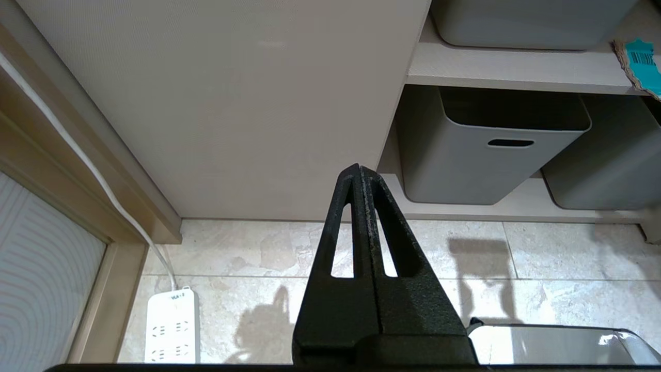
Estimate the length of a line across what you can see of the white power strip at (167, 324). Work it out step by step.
True size ≈ 10.5 cm
Endpoints: (146, 324), (198, 325)
Size in pixels = sqrt((198 - 146)^2 + (325 - 324)^2) = 52 px
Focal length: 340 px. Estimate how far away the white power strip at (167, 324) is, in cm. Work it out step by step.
Depth = focal length * true size / size in pixels = 340 * 10.5 / 52 = 68.7 cm
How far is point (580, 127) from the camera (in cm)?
59.1
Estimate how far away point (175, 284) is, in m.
0.747
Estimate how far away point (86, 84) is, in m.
0.426
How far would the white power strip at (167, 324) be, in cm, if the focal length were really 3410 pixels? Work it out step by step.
Depth = focal length * true size / size in pixels = 3410 * 10.5 / 52 = 688.6 cm
